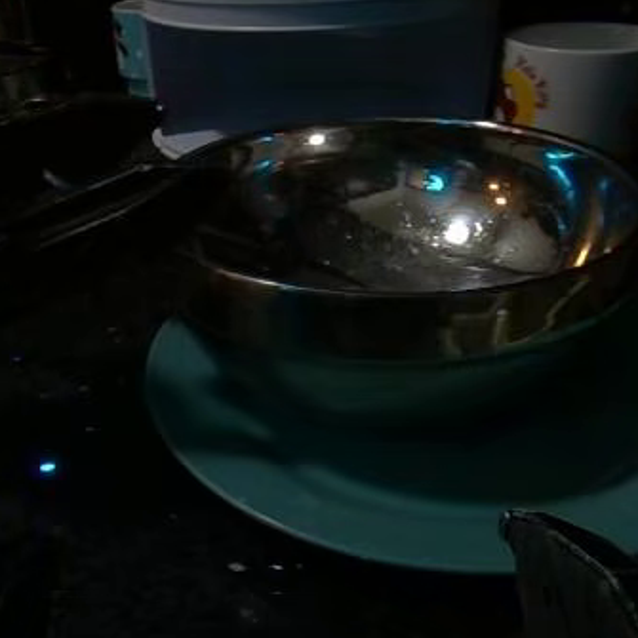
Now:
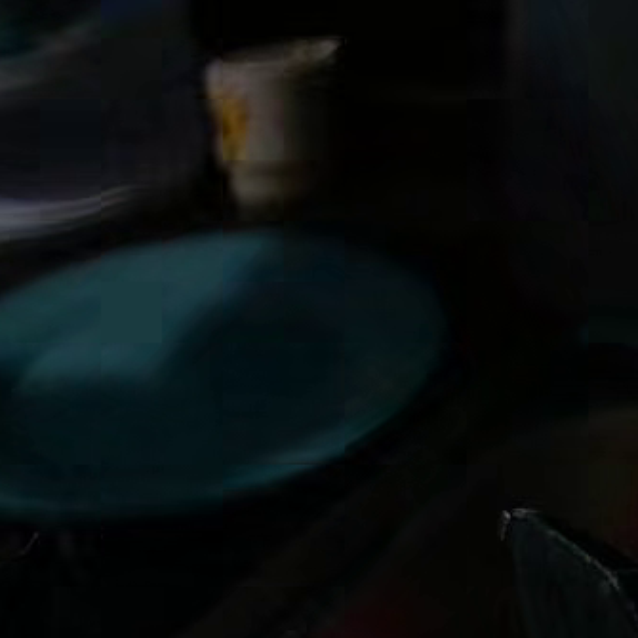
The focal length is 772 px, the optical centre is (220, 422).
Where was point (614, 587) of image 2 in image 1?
on the gripper
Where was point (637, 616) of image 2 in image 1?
on the gripper
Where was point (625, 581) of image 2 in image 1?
on the gripper
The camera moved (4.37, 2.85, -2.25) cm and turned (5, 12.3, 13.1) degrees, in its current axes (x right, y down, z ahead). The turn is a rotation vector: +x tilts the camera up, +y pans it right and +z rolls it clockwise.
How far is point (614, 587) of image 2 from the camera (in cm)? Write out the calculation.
Match in image 1: it moves with the camera, so can't triangulate
Depth: about 8.3 cm
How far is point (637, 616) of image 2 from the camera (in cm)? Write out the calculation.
Match in image 1: it moves with the camera, so can't triangulate
Depth: about 7.9 cm
